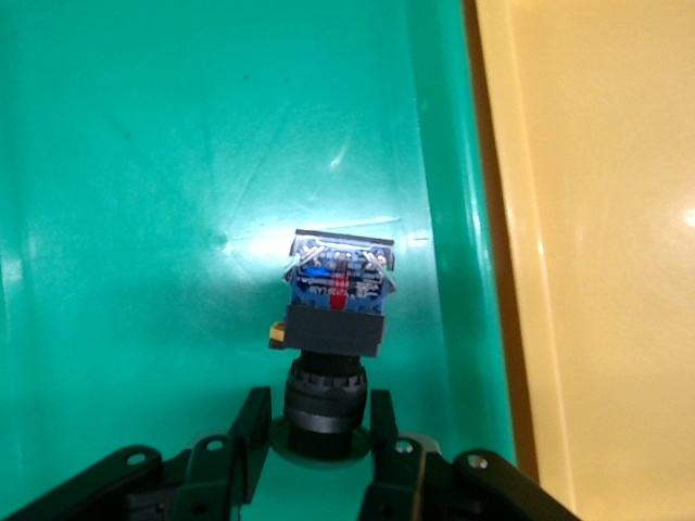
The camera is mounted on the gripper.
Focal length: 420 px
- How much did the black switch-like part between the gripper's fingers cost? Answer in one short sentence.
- I can't tell its price from a photo.
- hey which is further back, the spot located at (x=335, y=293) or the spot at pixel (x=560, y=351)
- the spot at pixel (x=560, y=351)
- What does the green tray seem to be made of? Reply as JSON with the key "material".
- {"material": "plastic"}
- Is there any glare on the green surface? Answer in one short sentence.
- Yes, a bright patch of light reflects off the green surface near the part.
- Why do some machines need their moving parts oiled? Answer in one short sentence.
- Oil reduces friction between moving parts, which cuts down on wear and heat.
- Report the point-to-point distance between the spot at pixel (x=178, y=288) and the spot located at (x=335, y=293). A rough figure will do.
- 10 cm
